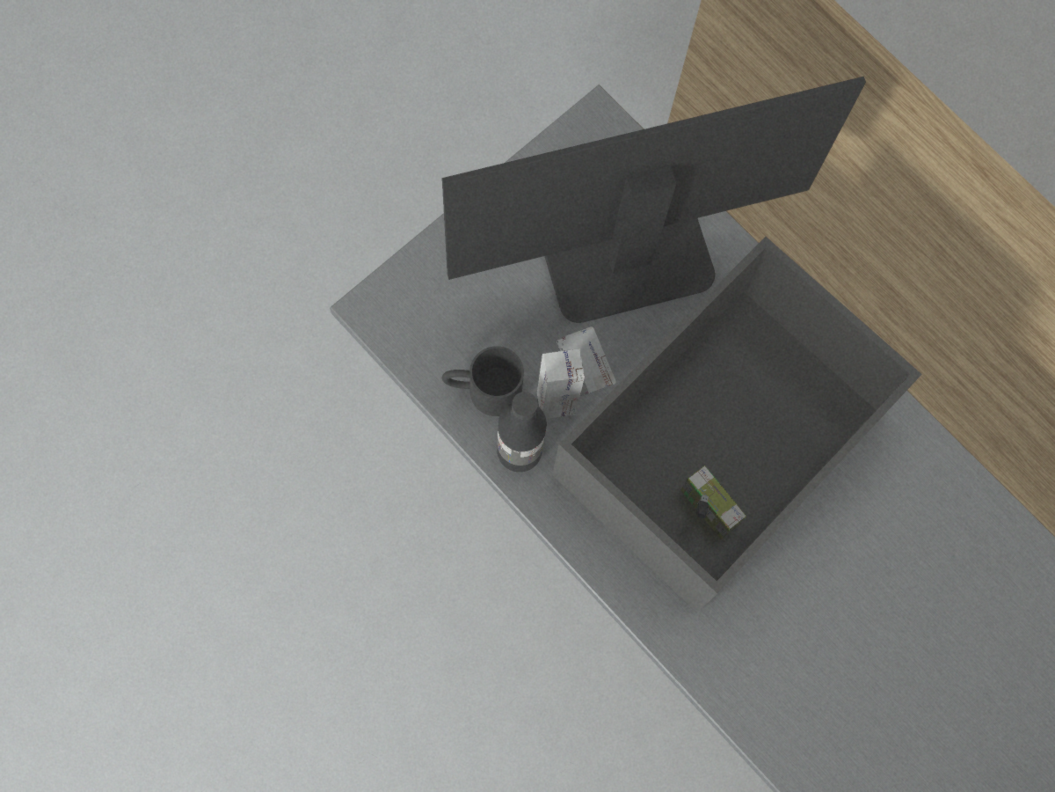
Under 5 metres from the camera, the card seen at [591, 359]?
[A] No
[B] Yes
B

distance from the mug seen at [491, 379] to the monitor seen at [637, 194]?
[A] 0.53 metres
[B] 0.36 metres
B

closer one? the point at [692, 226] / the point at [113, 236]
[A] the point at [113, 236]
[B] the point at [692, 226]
B

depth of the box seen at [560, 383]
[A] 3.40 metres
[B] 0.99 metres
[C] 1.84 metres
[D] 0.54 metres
C

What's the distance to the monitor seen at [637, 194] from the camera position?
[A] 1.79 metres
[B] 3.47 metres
A

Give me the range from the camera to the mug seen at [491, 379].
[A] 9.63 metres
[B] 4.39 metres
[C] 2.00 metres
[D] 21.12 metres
C

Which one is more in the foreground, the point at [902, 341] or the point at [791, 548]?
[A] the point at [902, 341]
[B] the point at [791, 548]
B

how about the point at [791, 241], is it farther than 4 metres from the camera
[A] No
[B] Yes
A

